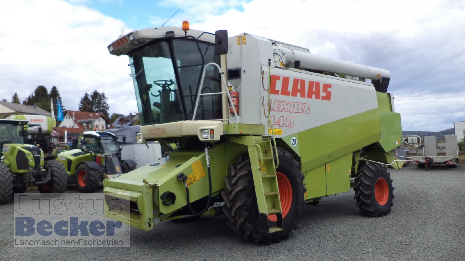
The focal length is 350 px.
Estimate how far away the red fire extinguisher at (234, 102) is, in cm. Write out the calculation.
Endpoints: (233, 90), (233, 114)
True size ≈ 37.3 cm
Size in the image = 114 - 90 = 24 px
Depth = focal length · true size / size in the image = 350 · 37.3 / 24 = 544.0 cm
